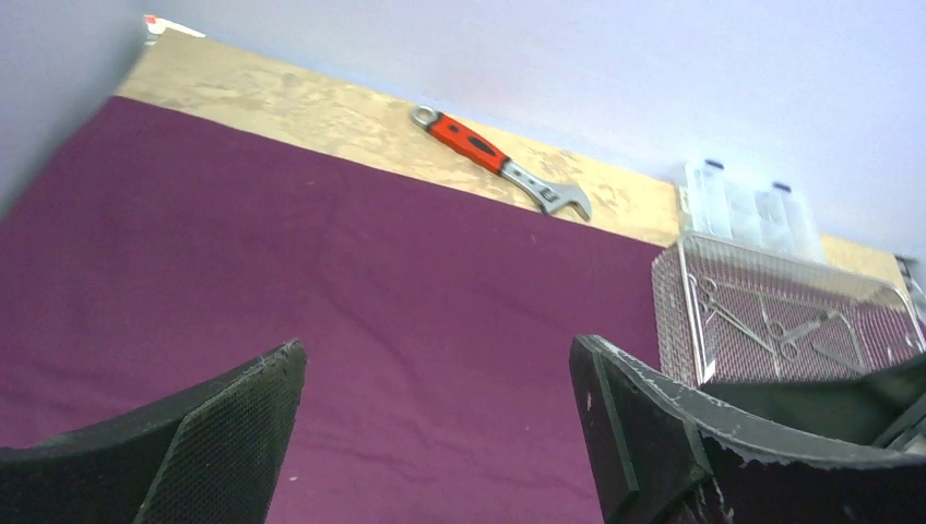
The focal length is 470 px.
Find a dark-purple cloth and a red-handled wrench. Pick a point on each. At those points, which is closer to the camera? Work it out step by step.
Dark-purple cloth: pixel (203, 242), depth ≈ 43.9 cm
Red-handled wrench: pixel (554, 195), depth ≈ 58.0 cm
Compare the depths: 43.9 < 58.0
Closer to the camera: dark-purple cloth
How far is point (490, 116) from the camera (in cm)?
61.5
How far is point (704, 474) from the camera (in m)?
0.070
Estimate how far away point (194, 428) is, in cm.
8.3
